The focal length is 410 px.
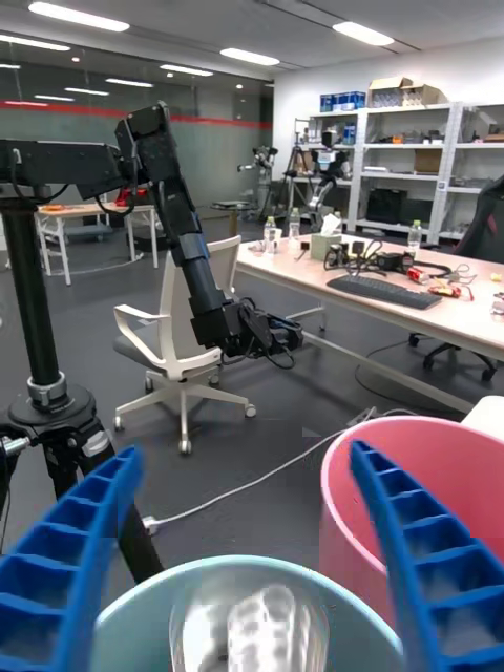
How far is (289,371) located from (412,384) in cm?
75.7

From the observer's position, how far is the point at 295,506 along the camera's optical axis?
1671mm

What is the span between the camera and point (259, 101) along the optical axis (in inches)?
301.30

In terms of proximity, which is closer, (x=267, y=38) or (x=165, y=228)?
(x=165, y=228)

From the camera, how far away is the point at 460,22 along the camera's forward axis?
5.118 metres

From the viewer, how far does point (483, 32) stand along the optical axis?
541.9 centimetres

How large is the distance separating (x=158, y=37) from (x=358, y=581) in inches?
286.20

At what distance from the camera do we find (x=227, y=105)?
7.364 metres

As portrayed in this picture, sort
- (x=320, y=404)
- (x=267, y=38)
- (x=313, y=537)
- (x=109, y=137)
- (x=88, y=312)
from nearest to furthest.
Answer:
(x=313, y=537)
(x=320, y=404)
(x=88, y=312)
(x=267, y=38)
(x=109, y=137)

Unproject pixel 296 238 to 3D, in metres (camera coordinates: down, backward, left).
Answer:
(-0.643, -2.669, -0.300)

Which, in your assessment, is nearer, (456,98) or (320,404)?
(320,404)

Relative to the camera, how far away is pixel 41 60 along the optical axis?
587.3 centimetres

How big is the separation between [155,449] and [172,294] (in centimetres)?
81.8

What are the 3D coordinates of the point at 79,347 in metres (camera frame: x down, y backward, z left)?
(0.064, -2.988, 1.242)

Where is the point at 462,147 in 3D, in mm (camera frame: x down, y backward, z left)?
(-2776, -5951, -3089)

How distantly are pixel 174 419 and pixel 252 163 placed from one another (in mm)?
6834

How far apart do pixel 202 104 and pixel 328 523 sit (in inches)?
319.03

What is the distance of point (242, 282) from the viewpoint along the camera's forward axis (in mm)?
4556

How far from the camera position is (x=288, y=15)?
500.5cm

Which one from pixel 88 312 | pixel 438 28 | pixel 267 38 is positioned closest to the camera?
pixel 88 312

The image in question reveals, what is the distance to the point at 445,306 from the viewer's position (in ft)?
5.057

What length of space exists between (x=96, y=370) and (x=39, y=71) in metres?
5.564

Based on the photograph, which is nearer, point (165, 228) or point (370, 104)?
point (165, 228)
